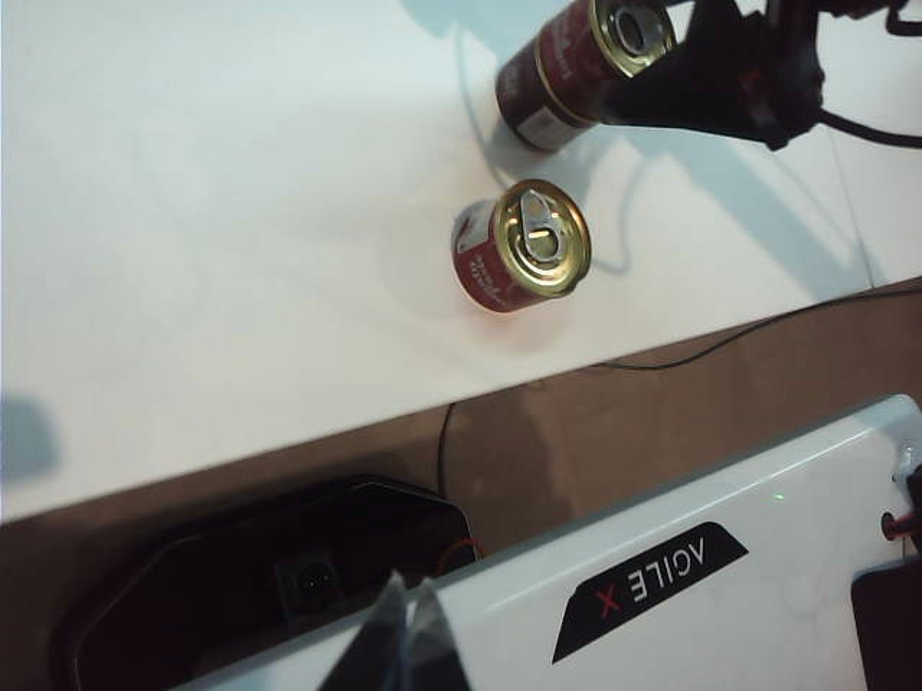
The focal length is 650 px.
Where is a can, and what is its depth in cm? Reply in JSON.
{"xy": [520, 245], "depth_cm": 28.4}
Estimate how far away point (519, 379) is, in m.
0.316
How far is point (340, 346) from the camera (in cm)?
27.0
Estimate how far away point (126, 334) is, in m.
0.229
